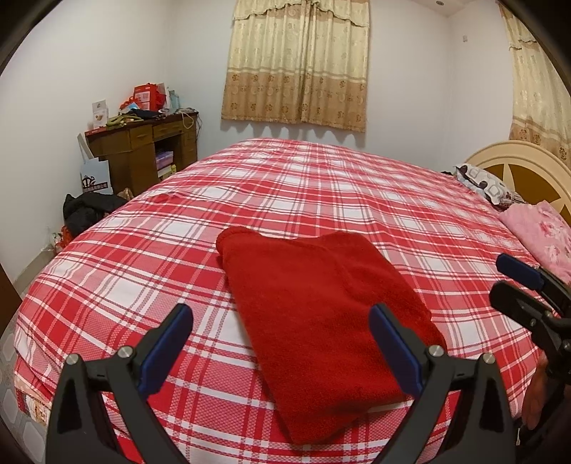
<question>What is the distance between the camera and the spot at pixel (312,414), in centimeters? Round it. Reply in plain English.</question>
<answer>The camera is separated from the spot at pixel (312,414) by 12 centimeters.</answer>
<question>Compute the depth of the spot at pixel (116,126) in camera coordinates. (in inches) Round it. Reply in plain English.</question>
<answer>The camera sees the spot at pixel (116,126) at a depth of 43 inches.</answer>
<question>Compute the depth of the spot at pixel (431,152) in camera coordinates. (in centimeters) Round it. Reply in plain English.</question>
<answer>The z-distance from the camera to the spot at pixel (431,152) is 187 centimeters.</answer>
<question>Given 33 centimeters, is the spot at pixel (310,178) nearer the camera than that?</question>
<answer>nope</answer>
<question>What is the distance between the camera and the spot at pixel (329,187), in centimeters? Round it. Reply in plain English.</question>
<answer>The spot at pixel (329,187) is at a depth of 61 centimeters.</answer>
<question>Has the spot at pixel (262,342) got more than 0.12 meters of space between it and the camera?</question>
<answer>yep</answer>
